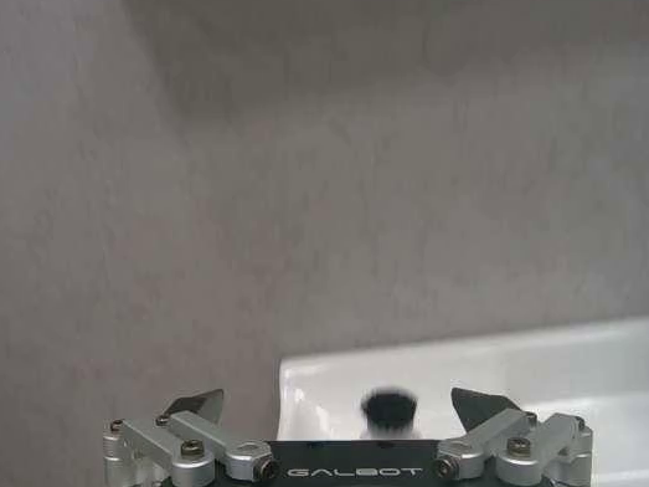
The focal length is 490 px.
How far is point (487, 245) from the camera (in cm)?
44.2
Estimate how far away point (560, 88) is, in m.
0.39
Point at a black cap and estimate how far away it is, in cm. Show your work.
Pixel: (389, 410)
Opposite edges: (362, 407), (414, 411)
Apparent span = √((414 - 362)² + (411 - 407)²) = 52 px
Real span ≈ 3.0 cm
Distance = focal length · real span / apparent span = 490 · 3.0 / 52 = 28.3 cm
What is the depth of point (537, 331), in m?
0.47
